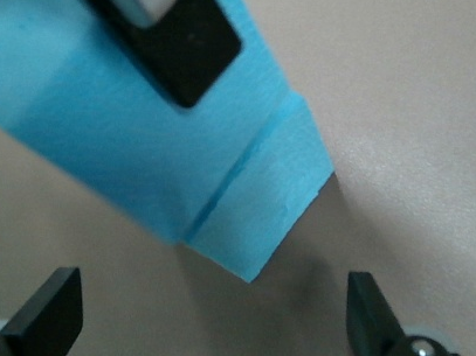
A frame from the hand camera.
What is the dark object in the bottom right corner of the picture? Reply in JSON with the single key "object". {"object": "gripper finger"}
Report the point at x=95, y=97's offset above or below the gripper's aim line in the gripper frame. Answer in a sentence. Looking through the wrist camera, the vertical separation between the gripper's forward line and the point at x=95, y=97 is 7.1 cm up.
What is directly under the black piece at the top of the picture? a blue sheet
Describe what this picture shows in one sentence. A creased blue sheet, perhaps cloth or paper, lies over a plain grey surface with a black piece over its top part, while two black gripper fingers show at the bottom corners.
